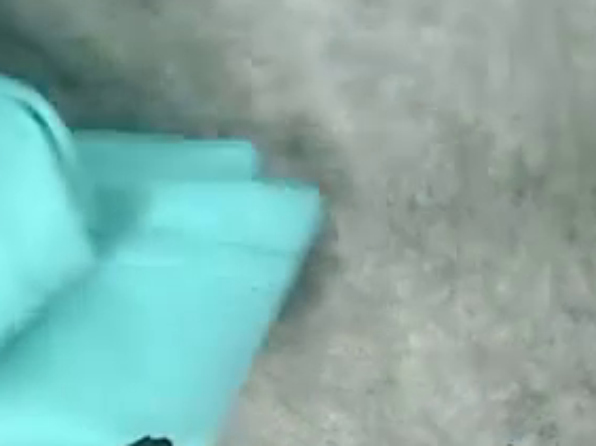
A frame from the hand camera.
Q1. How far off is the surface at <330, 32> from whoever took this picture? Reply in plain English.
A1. Approximately 16.4 cm.

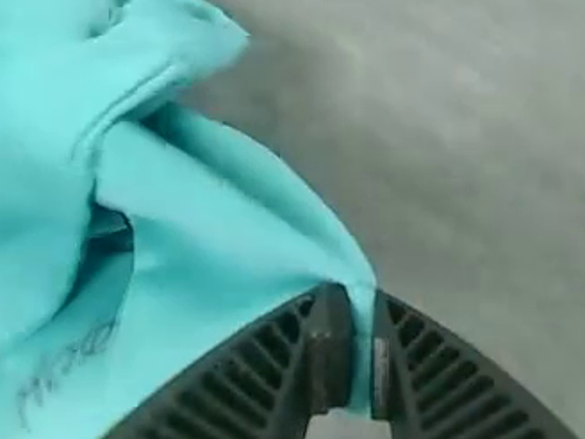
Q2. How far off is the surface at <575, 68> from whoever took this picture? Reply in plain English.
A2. Approximately 33.6 cm.

